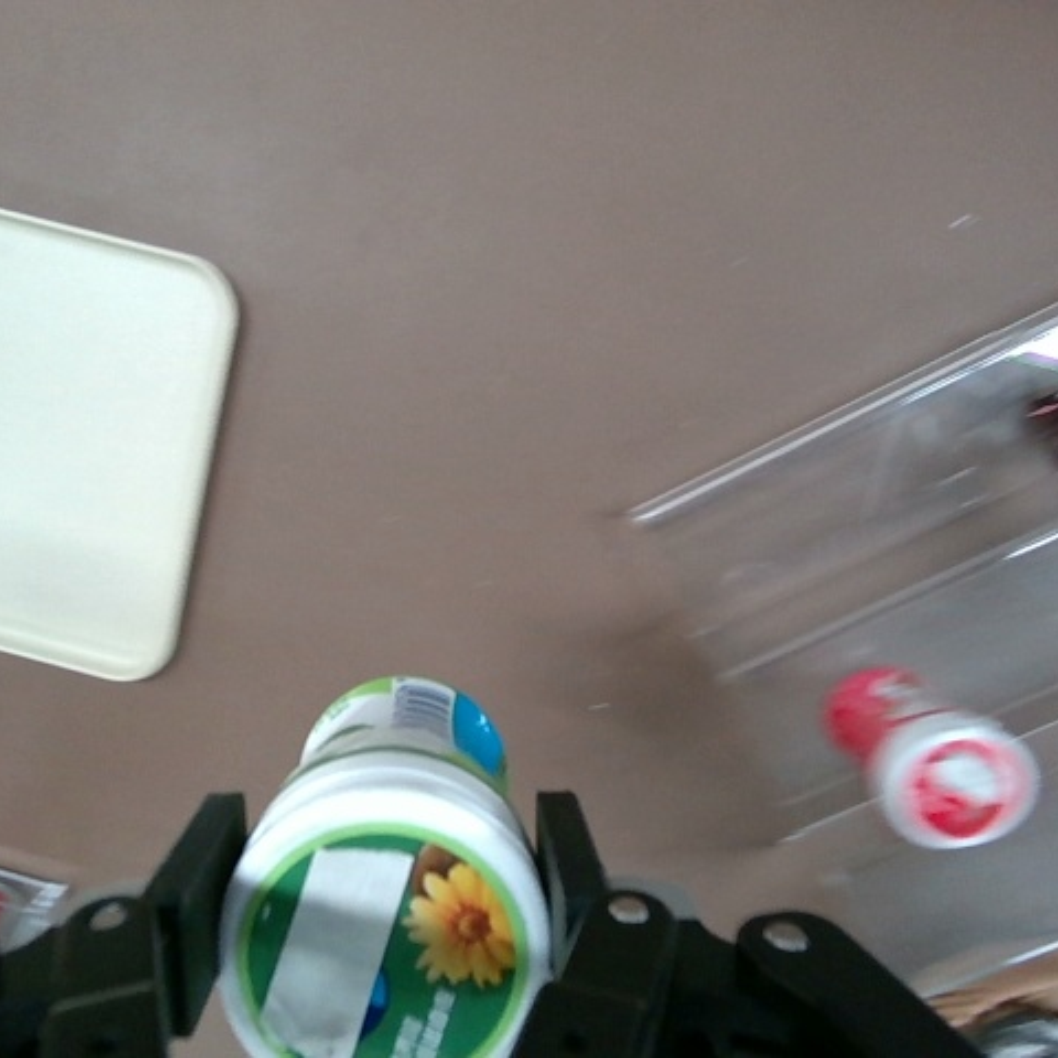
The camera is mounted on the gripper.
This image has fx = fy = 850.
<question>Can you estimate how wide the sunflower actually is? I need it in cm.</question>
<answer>1.5 centimetres.</answer>
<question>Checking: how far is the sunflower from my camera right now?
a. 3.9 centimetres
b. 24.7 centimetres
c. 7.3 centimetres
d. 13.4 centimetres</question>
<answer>d</answer>
